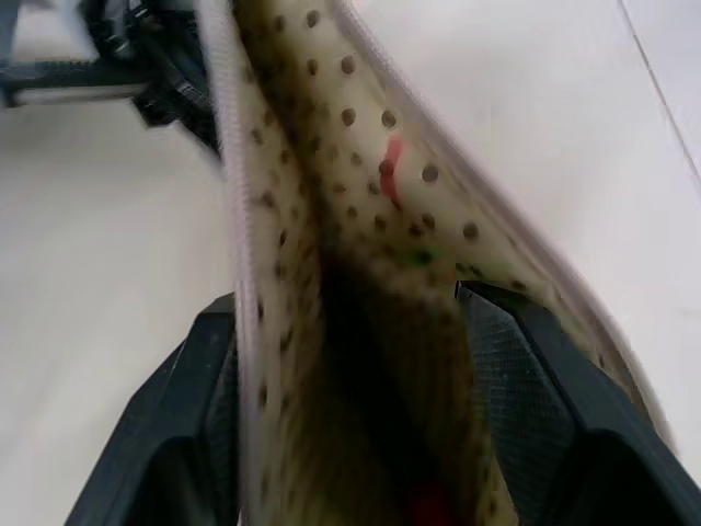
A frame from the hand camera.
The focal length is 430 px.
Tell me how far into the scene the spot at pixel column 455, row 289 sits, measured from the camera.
The spot at pixel column 455, row 289 sits about 11.0 centimeters away.
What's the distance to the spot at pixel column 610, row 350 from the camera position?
About 8.0 centimeters.
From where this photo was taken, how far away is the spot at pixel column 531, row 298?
It's roughly 8.6 centimeters from the lens.
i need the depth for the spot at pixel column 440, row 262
The spot at pixel column 440, row 262 sits about 10.8 centimeters away.
